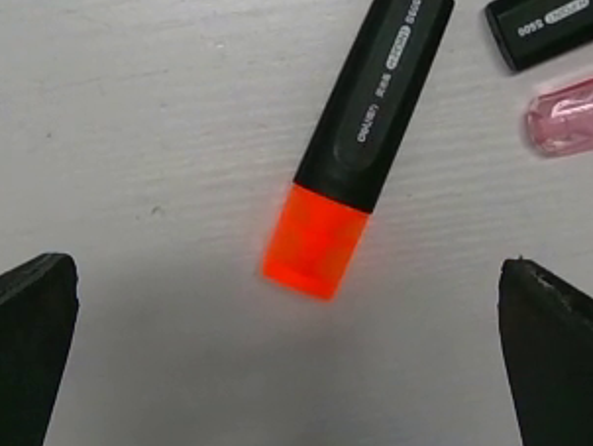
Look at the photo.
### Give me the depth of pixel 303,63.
approximately 0.248 m

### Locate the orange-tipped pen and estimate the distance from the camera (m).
356,130, 0.238 m

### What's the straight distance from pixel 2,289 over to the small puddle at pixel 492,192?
I can't tell, because I don't see any small puddle.

